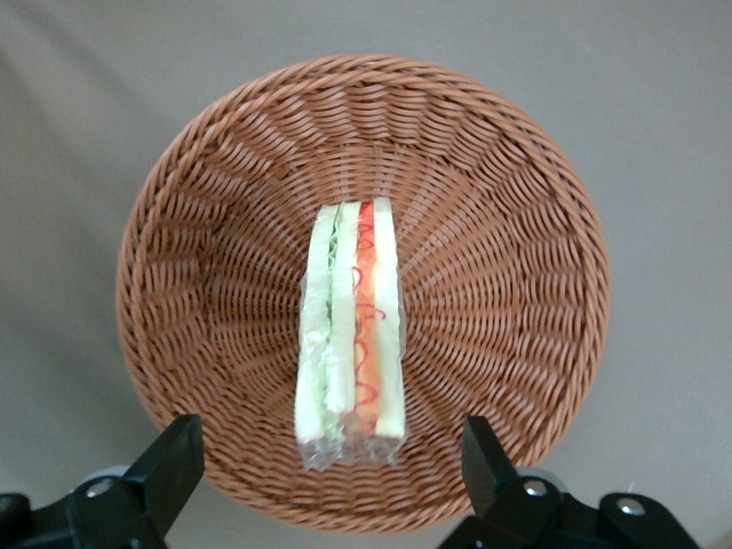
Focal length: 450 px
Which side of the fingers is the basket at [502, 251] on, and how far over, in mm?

About 103 mm to the right.

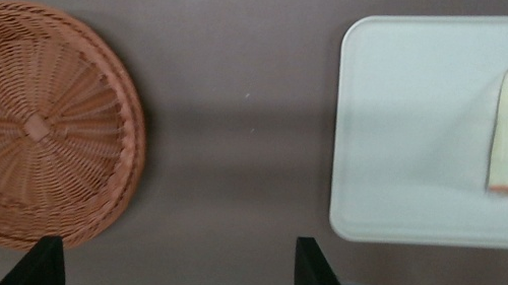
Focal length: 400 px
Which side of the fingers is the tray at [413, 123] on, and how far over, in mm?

About 247 mm to the right.

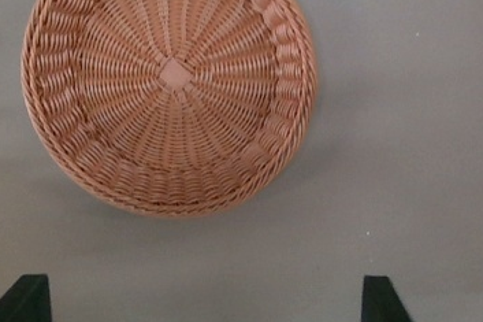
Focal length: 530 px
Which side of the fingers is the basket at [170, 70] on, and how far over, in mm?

About 70 mm to the left.

